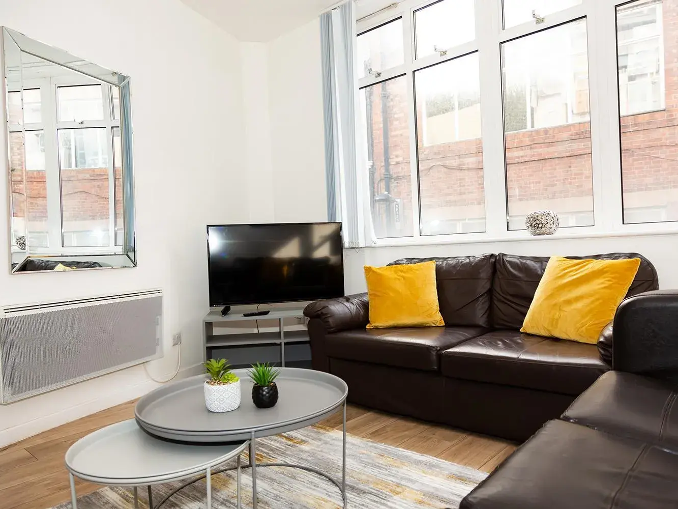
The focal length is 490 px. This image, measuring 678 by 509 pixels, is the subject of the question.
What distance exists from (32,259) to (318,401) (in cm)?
202

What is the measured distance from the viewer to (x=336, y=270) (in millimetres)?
4012

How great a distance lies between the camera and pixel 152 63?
3.76 meters

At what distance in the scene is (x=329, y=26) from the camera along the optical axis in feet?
14.0

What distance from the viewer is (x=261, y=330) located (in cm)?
443

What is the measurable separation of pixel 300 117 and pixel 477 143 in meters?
1.71

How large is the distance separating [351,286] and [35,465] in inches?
104

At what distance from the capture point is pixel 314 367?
329 cm

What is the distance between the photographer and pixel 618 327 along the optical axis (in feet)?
5.81

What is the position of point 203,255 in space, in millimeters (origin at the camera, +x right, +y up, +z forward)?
(-1184, -11, 4266)

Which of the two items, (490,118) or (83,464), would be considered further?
(490,118)

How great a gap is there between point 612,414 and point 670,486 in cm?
41

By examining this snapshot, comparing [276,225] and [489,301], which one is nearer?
[489,301]

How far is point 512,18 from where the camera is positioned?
11.8 ft

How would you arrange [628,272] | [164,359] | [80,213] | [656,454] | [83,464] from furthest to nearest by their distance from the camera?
1. [164,359]
2. [80,213]
3. [628,272]
4. [83,464]
5. [656,454]

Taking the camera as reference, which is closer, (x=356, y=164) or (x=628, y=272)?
(x=628, y=272)

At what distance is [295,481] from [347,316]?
1.28m

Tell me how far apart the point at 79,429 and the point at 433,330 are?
2.22 metres

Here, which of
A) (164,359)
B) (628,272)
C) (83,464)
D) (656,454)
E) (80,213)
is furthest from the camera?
(164,359)

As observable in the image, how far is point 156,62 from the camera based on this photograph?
381cm

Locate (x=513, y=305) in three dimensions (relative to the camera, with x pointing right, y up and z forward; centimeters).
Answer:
(108, -31, 307)

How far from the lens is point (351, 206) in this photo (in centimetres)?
421

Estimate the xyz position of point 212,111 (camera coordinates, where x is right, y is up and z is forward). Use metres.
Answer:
(-1.14, 1.29, 4.38)
